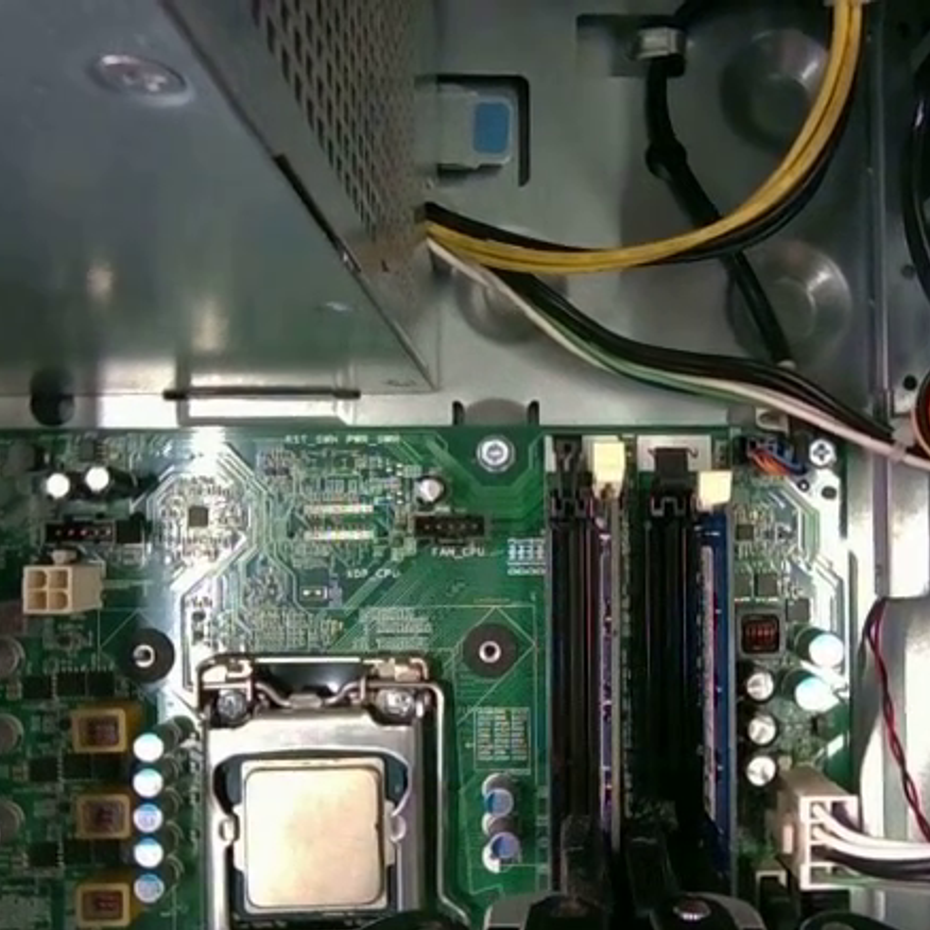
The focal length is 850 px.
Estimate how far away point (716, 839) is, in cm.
16.3
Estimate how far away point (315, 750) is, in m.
0.179
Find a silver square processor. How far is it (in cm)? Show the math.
Position in the image: (313, 816)
Endpoints: (310, 761), (310, 911)
Size in pixels = 911 - 761 = 150 px
True size ≈ 3.3 cm
Depth = focal length · true size / size in pixels = 850 · 3.3 / 150 = 18.7 cm
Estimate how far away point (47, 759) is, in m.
0.181
